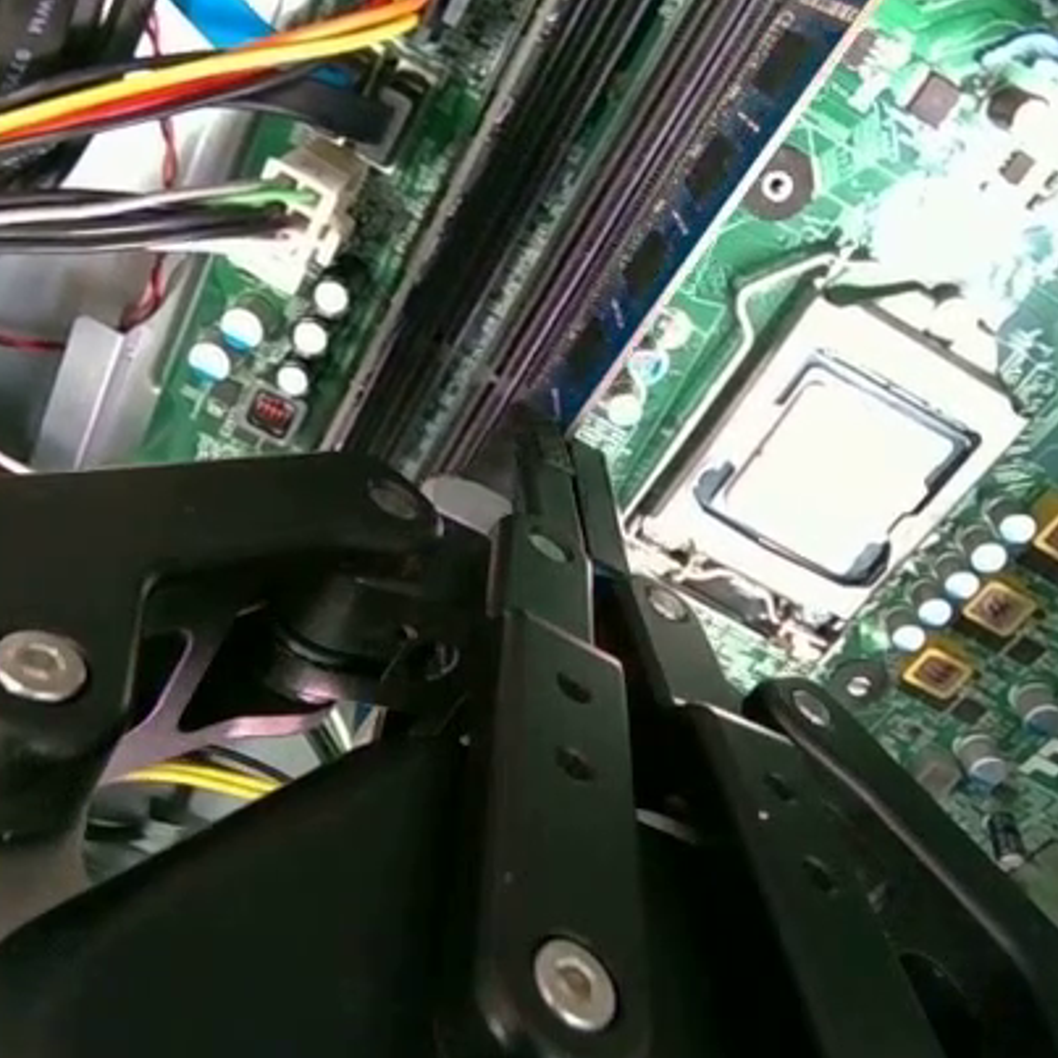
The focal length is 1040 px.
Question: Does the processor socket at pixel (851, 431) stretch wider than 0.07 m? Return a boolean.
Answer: False

